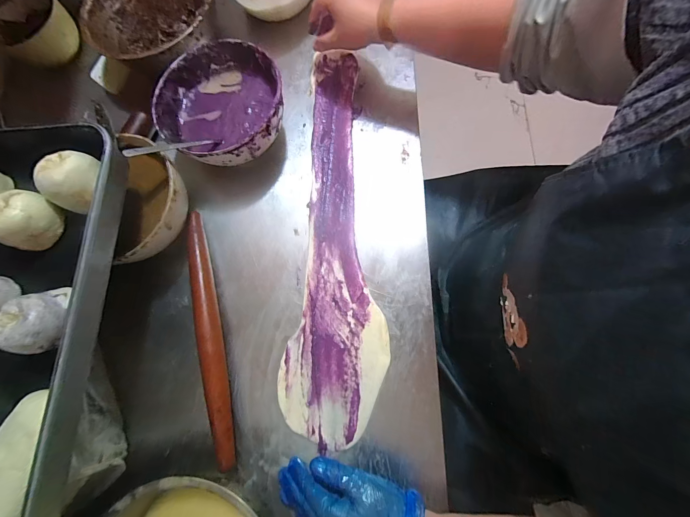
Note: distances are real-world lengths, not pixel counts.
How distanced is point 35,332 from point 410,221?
43.0cm

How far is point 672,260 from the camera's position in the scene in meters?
0.154

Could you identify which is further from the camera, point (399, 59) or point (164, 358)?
point (399, 59)

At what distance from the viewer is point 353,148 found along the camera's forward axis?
1.446 feet

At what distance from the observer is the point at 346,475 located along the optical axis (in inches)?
12.15

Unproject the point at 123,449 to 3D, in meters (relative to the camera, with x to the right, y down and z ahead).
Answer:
(-0.287, 0.247, 0.375)

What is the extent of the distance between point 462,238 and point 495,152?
493 millimetres

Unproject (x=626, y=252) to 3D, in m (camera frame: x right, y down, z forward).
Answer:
(0.169, -0.003, 0.174)

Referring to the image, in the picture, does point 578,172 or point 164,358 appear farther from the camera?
point 164,358

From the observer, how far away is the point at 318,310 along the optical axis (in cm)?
39.6

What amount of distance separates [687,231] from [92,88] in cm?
90.7

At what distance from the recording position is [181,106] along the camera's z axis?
43.4 centimetres

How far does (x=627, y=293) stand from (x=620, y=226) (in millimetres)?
41

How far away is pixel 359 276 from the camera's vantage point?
39.8 cm

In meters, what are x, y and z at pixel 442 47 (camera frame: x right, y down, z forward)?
(0.122, -0.264, 0.361)

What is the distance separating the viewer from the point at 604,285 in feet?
0.603

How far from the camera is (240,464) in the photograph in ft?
1.183

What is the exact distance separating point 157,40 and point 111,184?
1.137 feet

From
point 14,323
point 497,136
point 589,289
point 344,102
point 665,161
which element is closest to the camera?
point 665,161

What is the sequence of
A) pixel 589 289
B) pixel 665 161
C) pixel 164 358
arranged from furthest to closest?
pixel 164 358 → pixel 589 289 → pixel 665 161

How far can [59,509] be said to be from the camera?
280 mm

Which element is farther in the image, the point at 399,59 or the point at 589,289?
the point at 399,59

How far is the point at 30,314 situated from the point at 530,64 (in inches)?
22.28
